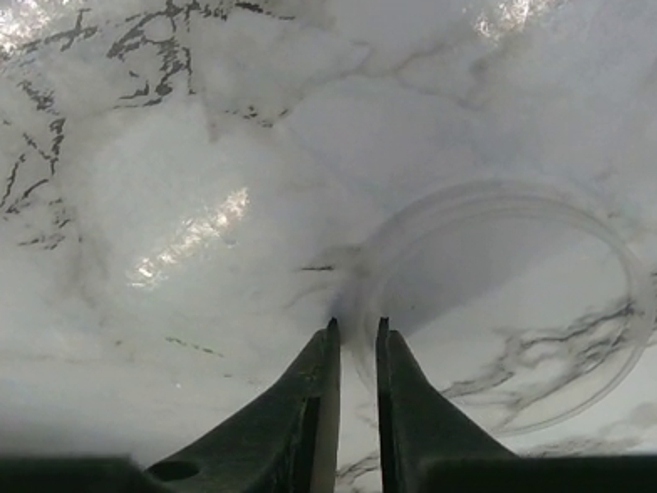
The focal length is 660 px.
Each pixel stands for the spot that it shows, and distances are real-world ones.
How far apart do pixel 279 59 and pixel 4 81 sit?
49mm

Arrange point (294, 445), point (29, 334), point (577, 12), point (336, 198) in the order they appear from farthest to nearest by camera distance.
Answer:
1. point (29, 334)
2. point (336, 198)
3. point (577, 12)
4. point (294, 445)

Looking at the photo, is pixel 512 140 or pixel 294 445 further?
pixel 512 140

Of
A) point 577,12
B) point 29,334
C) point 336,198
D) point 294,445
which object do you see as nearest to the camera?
point 294,445

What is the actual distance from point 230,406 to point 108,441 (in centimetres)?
3.6

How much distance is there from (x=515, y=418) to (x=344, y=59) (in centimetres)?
10.4

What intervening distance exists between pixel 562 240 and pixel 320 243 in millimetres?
51

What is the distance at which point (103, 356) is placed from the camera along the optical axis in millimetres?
158

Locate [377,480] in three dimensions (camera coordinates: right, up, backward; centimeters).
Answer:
(1.4, -6.6, -18.4)

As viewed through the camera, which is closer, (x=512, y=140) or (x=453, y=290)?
(x=512, y=140)

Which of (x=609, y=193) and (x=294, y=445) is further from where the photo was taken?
(x=609, y=193)

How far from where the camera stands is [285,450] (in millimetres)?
84

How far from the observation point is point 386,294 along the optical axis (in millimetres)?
146

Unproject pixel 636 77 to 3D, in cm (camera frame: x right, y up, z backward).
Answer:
(5.6, 3.1, -11.6)

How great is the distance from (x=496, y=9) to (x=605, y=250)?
0.06 metres

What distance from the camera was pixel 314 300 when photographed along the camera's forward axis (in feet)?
0.48

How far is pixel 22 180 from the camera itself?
13.2 cm

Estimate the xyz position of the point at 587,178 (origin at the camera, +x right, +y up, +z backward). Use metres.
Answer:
(0.052, 0.014, -0.128)

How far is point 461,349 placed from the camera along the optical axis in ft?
0.51

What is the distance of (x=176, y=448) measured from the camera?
0.18 m

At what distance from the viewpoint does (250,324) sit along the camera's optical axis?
0.15 m

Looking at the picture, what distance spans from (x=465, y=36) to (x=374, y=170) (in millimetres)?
30

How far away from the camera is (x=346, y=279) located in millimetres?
144
